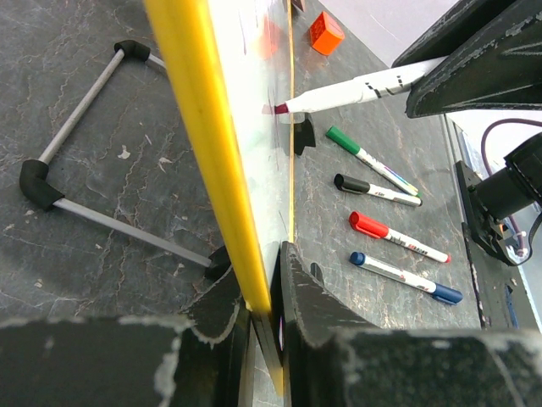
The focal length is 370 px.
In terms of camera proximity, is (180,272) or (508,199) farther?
(508,199)

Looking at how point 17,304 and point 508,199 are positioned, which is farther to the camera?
point 508,199

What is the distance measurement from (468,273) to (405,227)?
106 millimetres

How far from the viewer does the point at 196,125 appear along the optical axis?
0.06 meters

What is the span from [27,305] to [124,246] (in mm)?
49

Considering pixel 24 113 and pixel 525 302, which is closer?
pixel 24 113

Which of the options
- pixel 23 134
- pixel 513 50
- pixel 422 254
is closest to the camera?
pixel 513 50

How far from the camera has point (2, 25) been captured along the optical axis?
214 mm

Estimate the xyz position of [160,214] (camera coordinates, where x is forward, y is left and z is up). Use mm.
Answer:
(208, 62, -6)

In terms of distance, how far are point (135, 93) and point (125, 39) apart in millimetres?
58

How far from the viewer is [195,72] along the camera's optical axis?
50mm

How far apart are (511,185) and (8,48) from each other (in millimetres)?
567

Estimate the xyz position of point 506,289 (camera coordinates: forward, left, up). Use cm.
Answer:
(44.9, -29.2, -10.7)

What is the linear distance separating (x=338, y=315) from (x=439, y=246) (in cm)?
37.3

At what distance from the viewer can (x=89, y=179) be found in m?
0.19

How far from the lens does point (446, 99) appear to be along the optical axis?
146 millimetres

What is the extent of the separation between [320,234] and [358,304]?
0.195ft

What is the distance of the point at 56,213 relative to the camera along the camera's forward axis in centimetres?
17.3

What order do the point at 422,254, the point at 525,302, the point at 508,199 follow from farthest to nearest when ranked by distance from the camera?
the point at 508,199 → the point at 525,302 → the point at 422,254

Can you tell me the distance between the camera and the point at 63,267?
0.16m

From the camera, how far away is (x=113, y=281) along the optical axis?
17.2cm

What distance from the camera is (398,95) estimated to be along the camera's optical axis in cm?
64.4

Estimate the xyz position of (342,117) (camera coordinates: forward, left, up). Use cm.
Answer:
(44.0, -8.6, 10.3)
